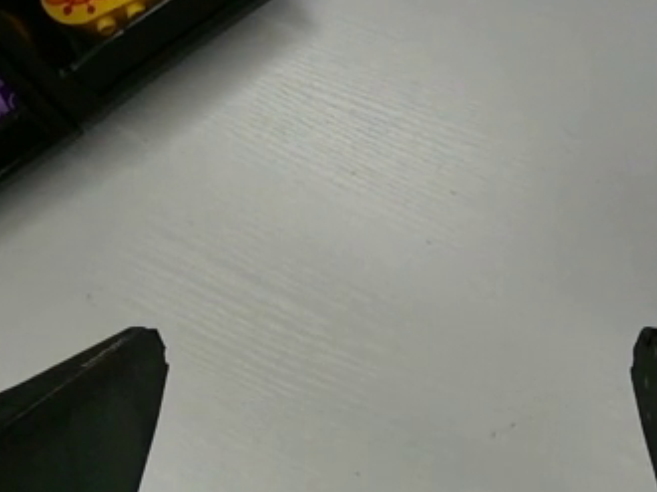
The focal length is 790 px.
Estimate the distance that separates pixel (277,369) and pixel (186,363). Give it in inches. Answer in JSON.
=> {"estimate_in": 1.8}
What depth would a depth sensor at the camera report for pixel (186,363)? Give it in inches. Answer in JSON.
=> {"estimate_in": 14.9}
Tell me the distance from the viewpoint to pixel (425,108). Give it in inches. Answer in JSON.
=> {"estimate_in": 14.6}
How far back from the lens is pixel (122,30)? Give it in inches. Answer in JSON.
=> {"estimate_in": 14.2}
